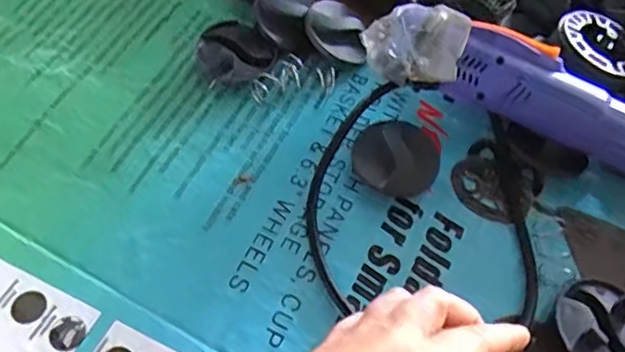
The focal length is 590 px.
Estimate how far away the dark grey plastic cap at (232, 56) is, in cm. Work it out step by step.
Edges: (196, 52), (278, 52)
Physical span ≈ 6.1 cm
Apparent span = 278 − 196 = 82 px
Distance from the camera = focal length × physical span / apparent span = 590 × 6.1 / 82 = 43.9 cm
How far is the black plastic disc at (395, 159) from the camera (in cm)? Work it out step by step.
Edges: (350, 158), (440, 158)
Physical span ≈ 5.8 cm
Apparent span = 440 − 350 = 90 px
Distance from the camera = focal length × physical span / apparent span = 590 × 5.8 / 90 = 38.0 cm
